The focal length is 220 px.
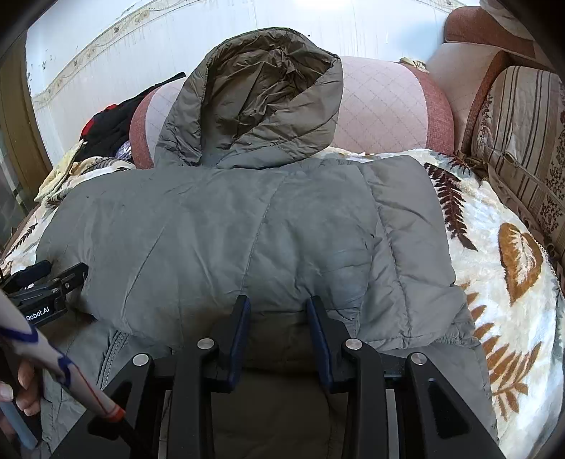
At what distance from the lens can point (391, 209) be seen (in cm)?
15.6

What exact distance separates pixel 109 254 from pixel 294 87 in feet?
1.154

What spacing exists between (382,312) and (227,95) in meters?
0.373

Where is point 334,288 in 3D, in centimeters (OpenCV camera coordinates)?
(2.9, 3.2, 11.5)

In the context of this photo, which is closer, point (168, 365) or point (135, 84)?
point (168, 365)

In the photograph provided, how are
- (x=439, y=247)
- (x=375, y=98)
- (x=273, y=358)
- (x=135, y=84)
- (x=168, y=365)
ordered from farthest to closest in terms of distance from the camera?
(x=135, y=84) > (x=375, y=98) > (x=439, y=247) > (x=273, y=358) > (x=168, y=365)

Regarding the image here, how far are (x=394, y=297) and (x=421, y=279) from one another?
0.024 m

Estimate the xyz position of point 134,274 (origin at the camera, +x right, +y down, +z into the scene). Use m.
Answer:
(-0.101, 0.029, 0.123)

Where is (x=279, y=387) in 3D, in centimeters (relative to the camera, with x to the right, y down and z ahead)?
(-0.1, 8.4, 9.5)

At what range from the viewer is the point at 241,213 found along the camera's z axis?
0.477 feet

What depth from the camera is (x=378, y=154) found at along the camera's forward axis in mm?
394

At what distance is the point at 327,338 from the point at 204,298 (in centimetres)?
7.4

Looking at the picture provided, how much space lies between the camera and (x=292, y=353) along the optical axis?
107 mm

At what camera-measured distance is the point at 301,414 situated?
82 millimetres

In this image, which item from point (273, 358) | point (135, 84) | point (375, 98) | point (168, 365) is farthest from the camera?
point (135, 84)

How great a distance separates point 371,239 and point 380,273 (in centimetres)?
2.2

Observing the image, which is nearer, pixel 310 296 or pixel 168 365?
pixel 168 365

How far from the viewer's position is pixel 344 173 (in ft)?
0.606

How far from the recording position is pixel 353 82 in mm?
350

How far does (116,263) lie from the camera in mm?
130

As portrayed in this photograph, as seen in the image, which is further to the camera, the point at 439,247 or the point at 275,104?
the point at 275,104

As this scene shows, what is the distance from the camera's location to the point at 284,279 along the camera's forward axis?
0.397 feet

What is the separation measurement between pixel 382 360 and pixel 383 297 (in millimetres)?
53
